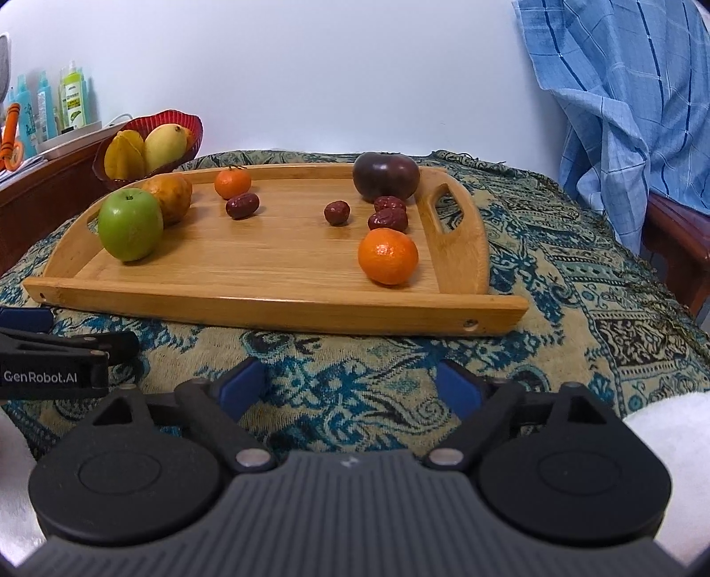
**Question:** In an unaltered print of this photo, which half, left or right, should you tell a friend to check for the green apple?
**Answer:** left

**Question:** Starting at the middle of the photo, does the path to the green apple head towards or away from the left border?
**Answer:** towards

